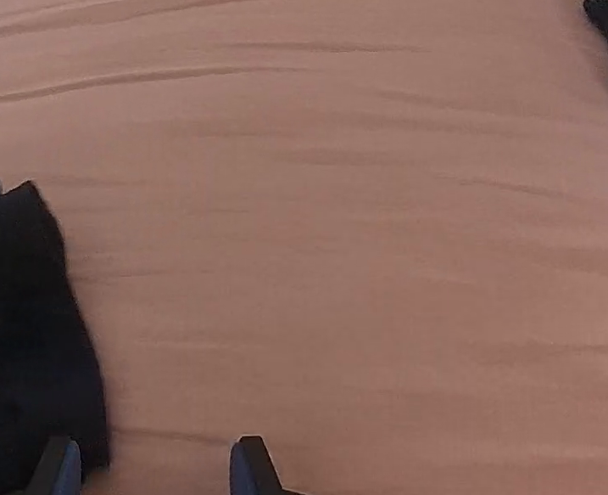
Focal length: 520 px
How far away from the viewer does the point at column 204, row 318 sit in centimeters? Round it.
16
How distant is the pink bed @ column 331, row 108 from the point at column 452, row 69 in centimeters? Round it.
6
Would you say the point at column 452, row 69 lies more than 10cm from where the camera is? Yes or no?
Yes.
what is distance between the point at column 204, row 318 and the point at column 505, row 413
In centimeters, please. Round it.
10
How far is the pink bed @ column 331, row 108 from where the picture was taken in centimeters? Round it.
21
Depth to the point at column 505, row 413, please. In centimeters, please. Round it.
14
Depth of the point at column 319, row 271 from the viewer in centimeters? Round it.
17
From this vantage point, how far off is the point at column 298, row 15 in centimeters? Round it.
24
